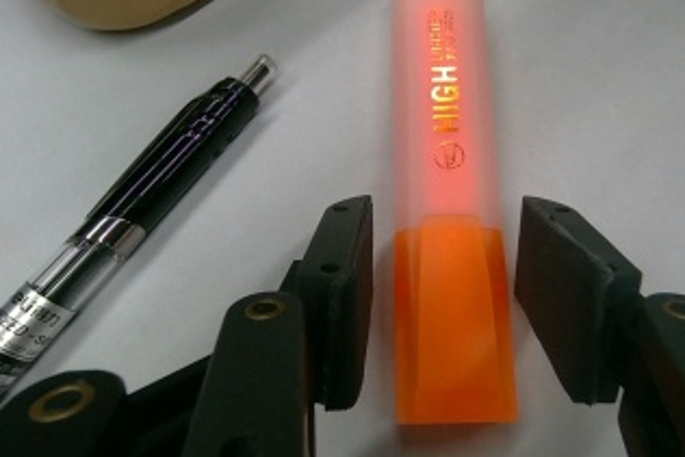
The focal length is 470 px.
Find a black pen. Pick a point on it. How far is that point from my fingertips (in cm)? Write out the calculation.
Where the fingertips would meet: pixel (456, 258), depth ≈ 11.2 cm
Black pen: pixel (1, 351), depth ≈ 9.3 cm
Ahead = object depth − fingertip depth = 9.3 − 11.2 = -1.9 cm
Right of the fingertips ≈ -9.3 cm
Down from the fingertips ≈ 1.8 cm
Distance = √(ahead² + right² + down²) = √((-1.9)² + (-9.3)² + 1.8²) = 9.7 cm
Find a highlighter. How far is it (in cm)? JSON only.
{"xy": [454, 336], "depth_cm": 9.0}
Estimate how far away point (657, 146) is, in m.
0.124
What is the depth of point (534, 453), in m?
0.096
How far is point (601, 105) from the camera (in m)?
0.128
